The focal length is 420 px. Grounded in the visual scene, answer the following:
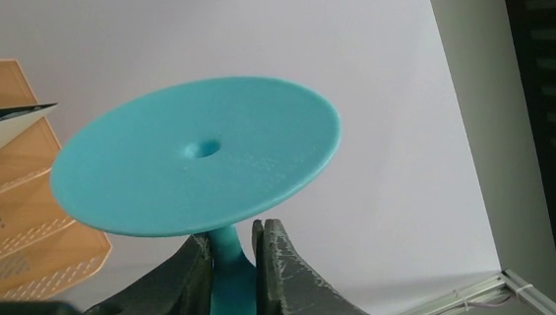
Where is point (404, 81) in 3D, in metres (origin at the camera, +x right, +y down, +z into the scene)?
(0.224, -0.135, 0.755)

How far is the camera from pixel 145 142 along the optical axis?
0.396 feet

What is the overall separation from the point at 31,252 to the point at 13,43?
34.1 cm

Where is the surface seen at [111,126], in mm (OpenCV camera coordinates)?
(-52, -10, 131)

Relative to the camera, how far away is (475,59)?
2130 millimetres

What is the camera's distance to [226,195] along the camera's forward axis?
0.320 feet

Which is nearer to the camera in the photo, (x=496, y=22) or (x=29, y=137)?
(x=29, y=137)

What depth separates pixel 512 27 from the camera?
6.984 ft

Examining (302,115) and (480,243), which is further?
(480,243)

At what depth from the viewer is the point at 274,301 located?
3.20 inches

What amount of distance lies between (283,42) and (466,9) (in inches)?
67.64

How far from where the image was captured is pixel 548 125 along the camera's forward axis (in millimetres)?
2179

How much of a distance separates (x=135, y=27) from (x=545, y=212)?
244.1cm

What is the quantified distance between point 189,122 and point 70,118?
67.1 cm

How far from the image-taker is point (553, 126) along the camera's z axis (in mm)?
2156

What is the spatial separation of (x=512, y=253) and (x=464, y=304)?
6.058ft

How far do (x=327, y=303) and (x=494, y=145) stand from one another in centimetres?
243.4

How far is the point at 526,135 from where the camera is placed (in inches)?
88.46

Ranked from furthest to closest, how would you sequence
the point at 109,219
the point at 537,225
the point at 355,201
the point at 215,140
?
the point at 537,225 → the point at 355,201 → the point at 215,140 → the point at 109,219

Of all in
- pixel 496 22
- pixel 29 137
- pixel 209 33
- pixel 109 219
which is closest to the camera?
pixel 109 219

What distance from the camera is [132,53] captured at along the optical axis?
698 millimetres

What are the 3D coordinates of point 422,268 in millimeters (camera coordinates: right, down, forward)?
(283, 217, 836)

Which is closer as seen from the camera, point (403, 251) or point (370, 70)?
point (370, 70)
